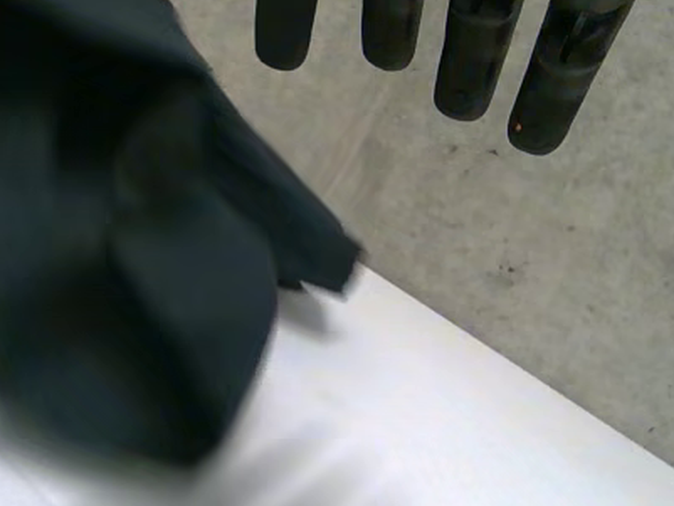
From the camera, how far is the point at (622,216), in cm? Number only.
64.3
Report the depth value at the point at (577,305). Give it in cm. Number only.
66.0
How far back from the lens is the point at (580,313), in cm? Number only.
65.9
For the log: distance between the point at (585,501) and the point at (595,471), in cm? Number only.
6.6
I'd like the distance from the camera to the point at (538,192). Give it in cm. Number only.
67.0
